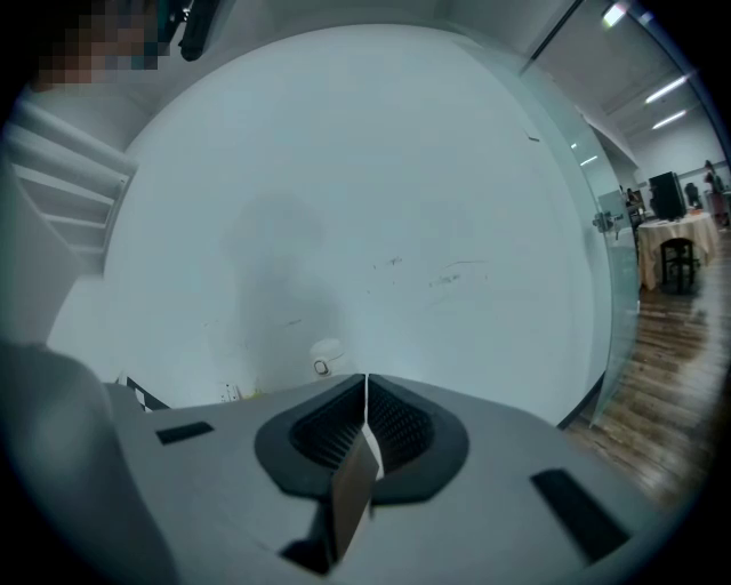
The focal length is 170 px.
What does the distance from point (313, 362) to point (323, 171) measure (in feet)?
1.40

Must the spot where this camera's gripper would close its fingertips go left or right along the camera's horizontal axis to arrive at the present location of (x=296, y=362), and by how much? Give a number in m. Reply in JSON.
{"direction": "left", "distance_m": 0.164}

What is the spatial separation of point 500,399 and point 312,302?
2.019 feet

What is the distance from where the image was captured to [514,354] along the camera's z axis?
39.1 centimetres

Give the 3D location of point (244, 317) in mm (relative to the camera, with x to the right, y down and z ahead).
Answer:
(-306, 66, 378)

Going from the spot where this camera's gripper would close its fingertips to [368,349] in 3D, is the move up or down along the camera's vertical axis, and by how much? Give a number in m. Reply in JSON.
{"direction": "down", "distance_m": 0.082}

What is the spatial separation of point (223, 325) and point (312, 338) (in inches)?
10.07

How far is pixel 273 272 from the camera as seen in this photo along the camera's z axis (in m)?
0.38

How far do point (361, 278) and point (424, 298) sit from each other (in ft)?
0.50

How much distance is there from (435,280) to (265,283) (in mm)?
402

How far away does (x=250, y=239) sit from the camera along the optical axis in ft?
1.22

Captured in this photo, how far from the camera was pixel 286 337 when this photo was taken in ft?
1.25

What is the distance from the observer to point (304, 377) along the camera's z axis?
1.261 feet

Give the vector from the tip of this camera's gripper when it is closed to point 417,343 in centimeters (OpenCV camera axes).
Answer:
(12.7, 7.1, 28.1)

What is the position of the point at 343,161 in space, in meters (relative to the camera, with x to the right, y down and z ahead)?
(-0.059, -0.323, 0.370)

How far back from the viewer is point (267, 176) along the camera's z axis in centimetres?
36.7

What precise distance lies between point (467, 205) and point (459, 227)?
7.2 centimetres

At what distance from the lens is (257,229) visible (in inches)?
14.64

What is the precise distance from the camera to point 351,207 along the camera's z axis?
1.232ft

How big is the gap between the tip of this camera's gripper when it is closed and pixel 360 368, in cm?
31.0

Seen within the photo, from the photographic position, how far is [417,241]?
1.247 feet

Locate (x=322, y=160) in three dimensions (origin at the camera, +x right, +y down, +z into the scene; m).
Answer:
(-0.112, -0.331, 0.369)
